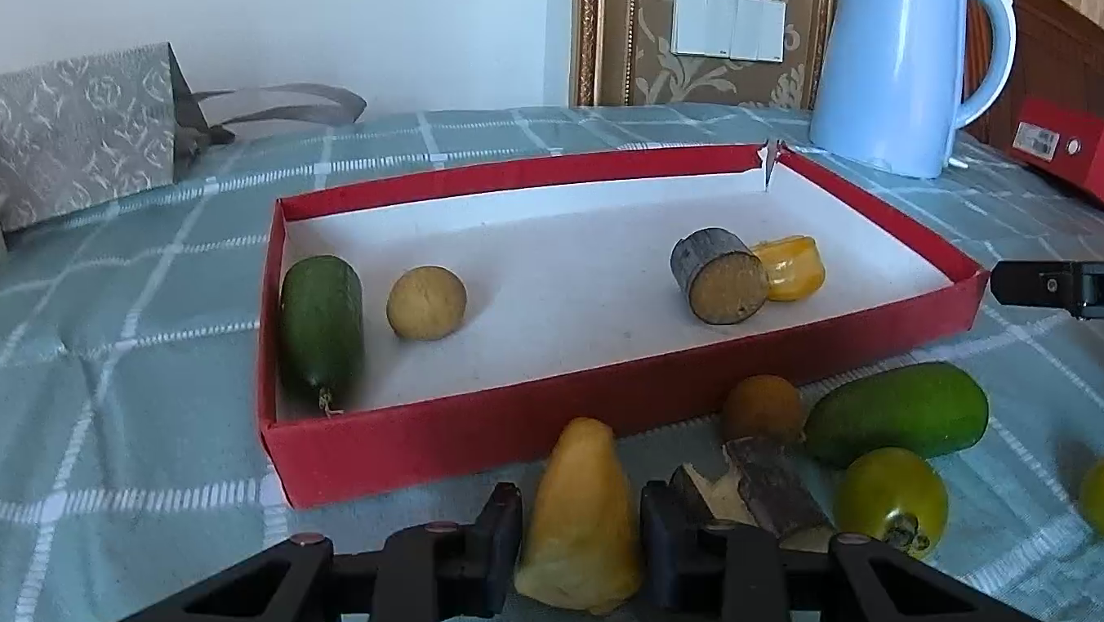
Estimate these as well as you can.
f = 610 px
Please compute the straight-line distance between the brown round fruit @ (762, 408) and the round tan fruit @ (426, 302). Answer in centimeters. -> 12.8
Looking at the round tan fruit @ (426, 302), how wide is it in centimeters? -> 3.2
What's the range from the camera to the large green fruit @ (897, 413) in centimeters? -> 18.0
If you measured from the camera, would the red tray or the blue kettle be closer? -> red tray
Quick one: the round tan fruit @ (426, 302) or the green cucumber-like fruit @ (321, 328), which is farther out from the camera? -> round tan fruit
